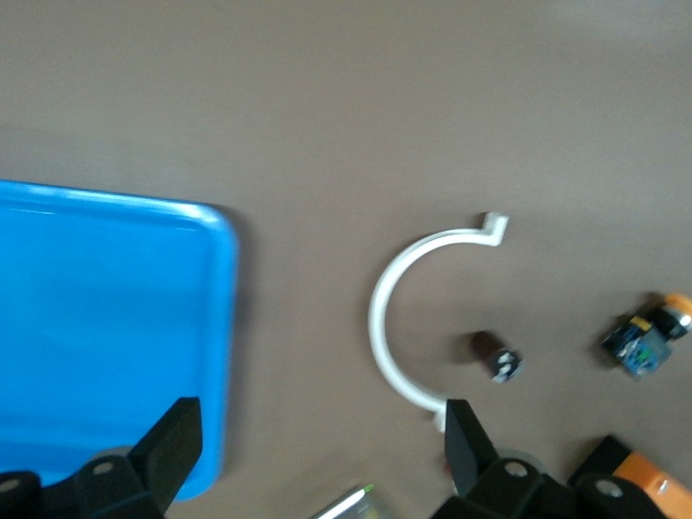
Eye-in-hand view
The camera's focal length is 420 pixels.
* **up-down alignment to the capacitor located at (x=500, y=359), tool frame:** down: 1.2 inches
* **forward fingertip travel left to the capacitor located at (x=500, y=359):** 6.7 inches
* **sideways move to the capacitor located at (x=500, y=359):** right: 5.2 inches
